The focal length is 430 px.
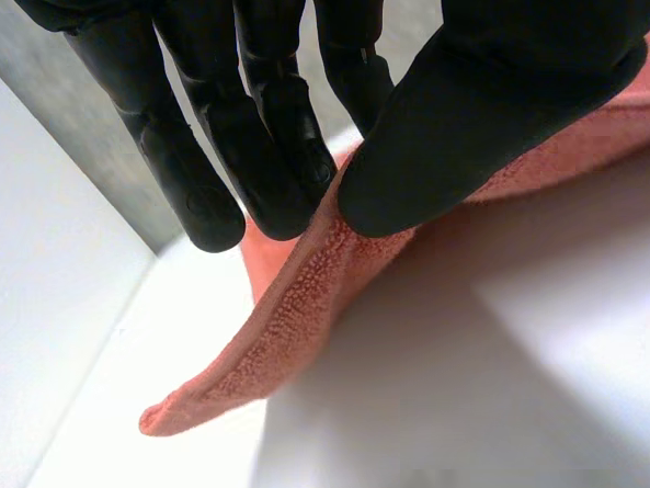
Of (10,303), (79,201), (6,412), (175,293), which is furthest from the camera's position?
(79,201)

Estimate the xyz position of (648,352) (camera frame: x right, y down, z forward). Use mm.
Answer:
(99, 33, 129)

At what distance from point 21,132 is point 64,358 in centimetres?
32.2

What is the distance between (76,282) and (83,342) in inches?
3.10

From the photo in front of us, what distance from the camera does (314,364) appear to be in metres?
0.216

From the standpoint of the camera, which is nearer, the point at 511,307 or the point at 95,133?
the point at 511,307

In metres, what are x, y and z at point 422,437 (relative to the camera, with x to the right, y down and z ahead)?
(0.034, 0.068, 0.151)

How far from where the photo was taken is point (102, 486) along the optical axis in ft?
0.814

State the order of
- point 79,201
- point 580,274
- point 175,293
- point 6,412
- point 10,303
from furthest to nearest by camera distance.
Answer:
point 79,201, point 175,293, point 10,303, point 6,412, point 580,274

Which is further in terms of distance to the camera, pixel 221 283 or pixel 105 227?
pixel 105 227

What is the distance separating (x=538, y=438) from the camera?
0.419 ft

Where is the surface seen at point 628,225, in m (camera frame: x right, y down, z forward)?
(0.124, -0.008, 0.173)

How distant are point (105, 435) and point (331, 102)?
51.3cm

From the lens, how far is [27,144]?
0.541 meters

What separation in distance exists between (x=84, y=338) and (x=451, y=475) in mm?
410

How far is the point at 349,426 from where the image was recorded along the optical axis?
0.571 feet

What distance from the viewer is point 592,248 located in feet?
0.570

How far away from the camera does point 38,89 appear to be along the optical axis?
0.585 m

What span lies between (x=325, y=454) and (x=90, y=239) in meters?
0.483

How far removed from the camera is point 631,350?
0.132 metres

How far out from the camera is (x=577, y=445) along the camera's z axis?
0.120 m

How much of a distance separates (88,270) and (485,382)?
48.3 centimetres

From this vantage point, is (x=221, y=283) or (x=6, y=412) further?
(x=221, y=283)
